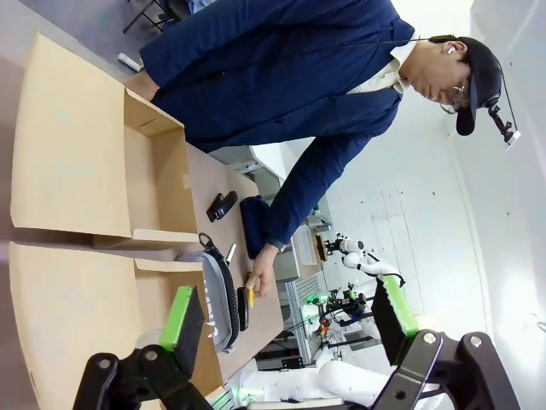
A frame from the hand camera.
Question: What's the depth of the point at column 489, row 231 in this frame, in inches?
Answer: Close to 111.2 in.

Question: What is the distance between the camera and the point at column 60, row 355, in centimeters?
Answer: That's 21.1 cm.

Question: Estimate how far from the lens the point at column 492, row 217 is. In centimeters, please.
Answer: Roughly 272.7 cm.

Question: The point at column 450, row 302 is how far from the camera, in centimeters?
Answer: I'd estimate 315.5 cm.

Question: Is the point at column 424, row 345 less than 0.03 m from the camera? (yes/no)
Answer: No

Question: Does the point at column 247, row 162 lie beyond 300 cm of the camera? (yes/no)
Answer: No

